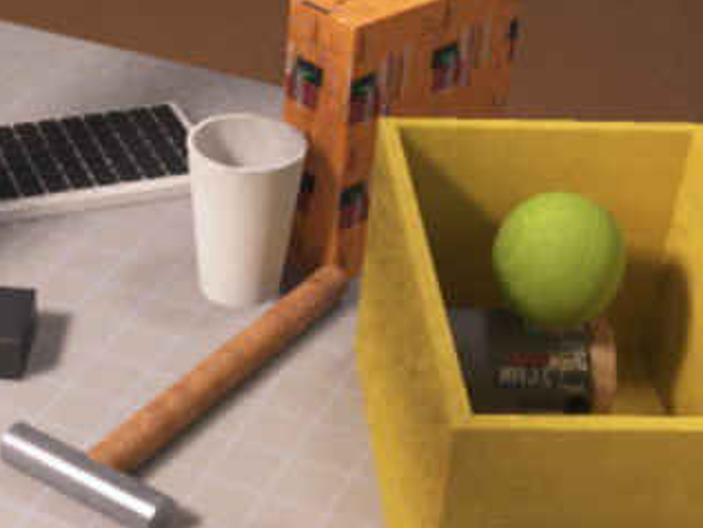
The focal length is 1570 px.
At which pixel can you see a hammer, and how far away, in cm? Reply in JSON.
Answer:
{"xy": [165, 418], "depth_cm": 93.0}

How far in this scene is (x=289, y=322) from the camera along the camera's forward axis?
1029mm

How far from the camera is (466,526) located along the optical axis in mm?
739

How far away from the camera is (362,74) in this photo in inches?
40.30

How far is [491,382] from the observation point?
929 millimetres
